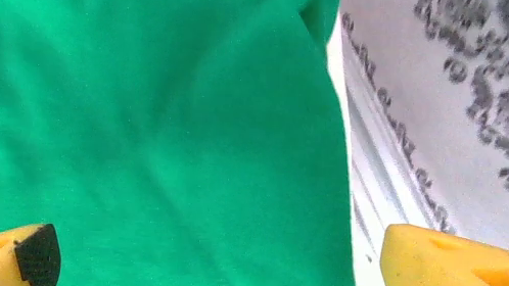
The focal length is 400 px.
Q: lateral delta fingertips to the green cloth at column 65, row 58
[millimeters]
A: left: 62
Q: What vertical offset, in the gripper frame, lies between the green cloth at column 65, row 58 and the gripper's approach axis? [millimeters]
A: up: 14
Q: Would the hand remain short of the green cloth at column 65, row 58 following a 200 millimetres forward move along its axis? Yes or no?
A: No.
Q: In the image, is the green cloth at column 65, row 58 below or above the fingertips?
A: Above.
